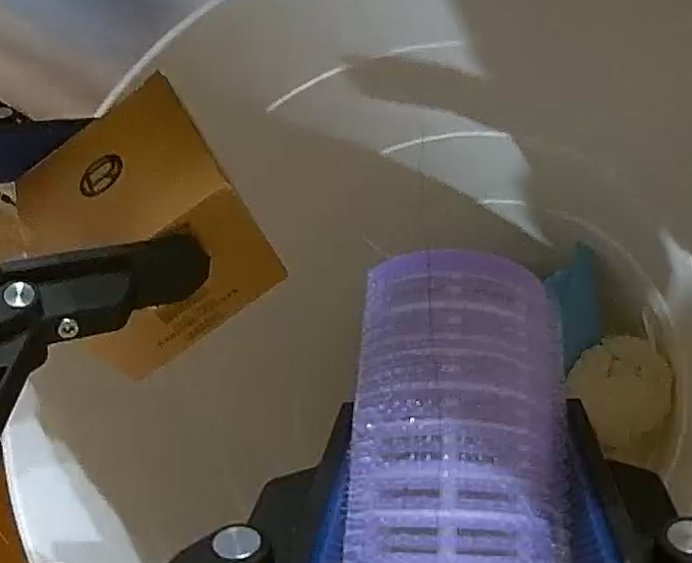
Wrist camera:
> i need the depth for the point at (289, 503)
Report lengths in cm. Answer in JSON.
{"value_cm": 8.2}
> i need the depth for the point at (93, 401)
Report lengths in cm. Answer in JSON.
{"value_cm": 22.4}
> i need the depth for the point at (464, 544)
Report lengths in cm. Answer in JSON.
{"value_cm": 7.5}
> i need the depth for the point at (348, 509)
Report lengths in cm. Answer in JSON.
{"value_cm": 8.4}
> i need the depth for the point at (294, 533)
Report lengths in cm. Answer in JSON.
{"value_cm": 7.7}
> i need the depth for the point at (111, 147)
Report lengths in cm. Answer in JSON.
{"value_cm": 16.1}
